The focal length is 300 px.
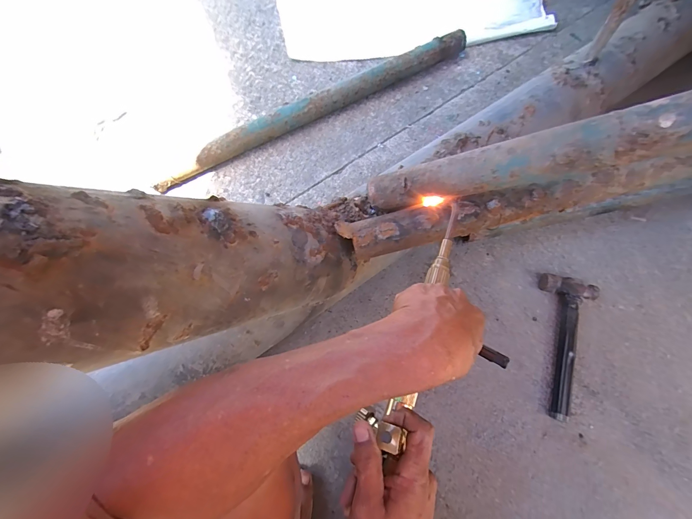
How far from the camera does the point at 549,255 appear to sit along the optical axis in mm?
662

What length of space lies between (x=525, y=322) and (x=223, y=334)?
57.2 centimetres

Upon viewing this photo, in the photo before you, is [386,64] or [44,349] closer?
[44,349]

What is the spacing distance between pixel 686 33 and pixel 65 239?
1.211 m

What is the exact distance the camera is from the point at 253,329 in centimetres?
48.2

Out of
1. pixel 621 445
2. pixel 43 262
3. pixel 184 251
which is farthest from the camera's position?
pixel 621 445

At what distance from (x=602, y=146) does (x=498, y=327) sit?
15.02 inches

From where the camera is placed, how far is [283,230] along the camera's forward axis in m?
0.381

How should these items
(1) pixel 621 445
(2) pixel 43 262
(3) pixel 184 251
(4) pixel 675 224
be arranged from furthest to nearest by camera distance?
(4) pixel 675 224 → (1) pixel 621 445 → (3) pixel 184 251 → (2) pixel 43 262

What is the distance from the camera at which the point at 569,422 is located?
1.776 feet

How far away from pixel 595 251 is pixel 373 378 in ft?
2.297

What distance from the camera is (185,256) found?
10.64 inches

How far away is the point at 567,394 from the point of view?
1.769ft

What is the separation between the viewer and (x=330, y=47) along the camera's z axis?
982 mm

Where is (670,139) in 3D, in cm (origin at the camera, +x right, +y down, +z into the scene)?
(32.3, -12.0, 29.8)

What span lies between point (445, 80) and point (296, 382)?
0.954m

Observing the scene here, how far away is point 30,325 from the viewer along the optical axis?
0.621ft

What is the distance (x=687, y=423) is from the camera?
532mm

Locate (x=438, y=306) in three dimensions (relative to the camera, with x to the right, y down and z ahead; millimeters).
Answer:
(75, 39, 244)

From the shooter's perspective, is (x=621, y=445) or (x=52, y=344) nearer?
(x=52, y=344)

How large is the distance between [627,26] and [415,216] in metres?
0.758

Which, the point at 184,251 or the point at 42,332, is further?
the point at 184,251

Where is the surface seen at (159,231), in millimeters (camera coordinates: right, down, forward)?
(-160, -24, 258)
